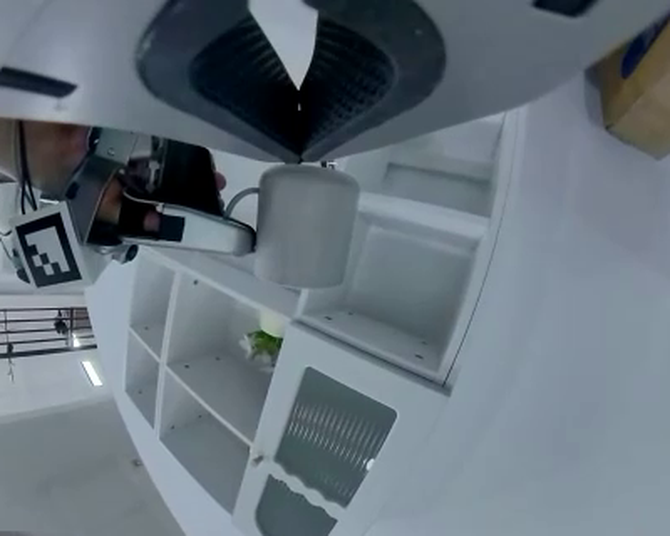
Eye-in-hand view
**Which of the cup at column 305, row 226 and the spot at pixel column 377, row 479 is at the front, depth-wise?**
the cup at column 305, row 226

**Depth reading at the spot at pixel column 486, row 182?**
~556 millimeters

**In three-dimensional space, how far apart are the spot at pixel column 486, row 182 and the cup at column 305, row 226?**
~553 millimeters

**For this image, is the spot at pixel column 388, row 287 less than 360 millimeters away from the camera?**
no

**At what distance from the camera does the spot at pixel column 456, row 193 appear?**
~587 millimeters

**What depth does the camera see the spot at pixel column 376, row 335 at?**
~475 millimeters

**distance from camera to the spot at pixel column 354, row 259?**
~628 millimeters

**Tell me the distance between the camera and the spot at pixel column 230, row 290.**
~544 millimeters

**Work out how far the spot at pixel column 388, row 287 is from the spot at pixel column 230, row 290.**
~382 millimeters

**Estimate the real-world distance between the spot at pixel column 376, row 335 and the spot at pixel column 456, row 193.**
~396 millimeters

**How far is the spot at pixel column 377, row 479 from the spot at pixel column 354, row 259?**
~478 millimeters

